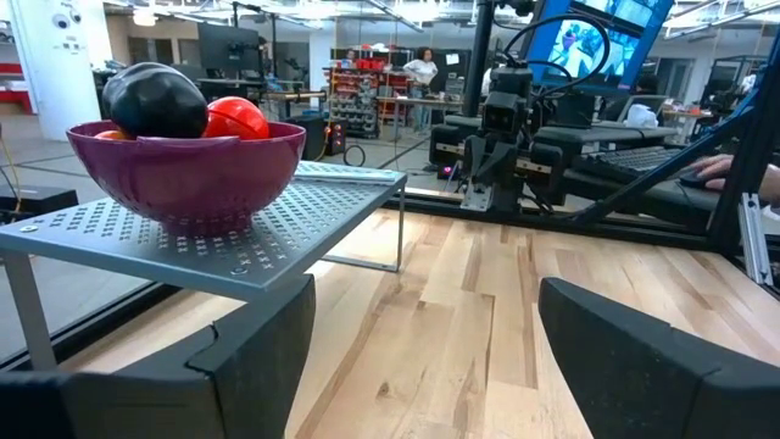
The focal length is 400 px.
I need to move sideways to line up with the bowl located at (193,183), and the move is 0.131 m to the left.
